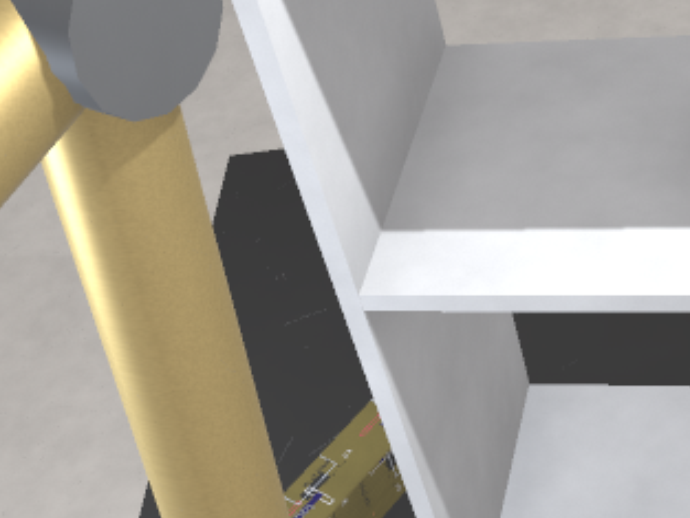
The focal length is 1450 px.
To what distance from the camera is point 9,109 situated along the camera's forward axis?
1.398 ft

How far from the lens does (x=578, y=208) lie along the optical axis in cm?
63.7

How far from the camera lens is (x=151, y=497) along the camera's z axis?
37.54 inches

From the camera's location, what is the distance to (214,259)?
1.684 feet

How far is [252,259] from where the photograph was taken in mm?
1103

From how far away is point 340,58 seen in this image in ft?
2.007

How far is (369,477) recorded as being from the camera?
0.867 meters

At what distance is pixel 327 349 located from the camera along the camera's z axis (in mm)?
1012
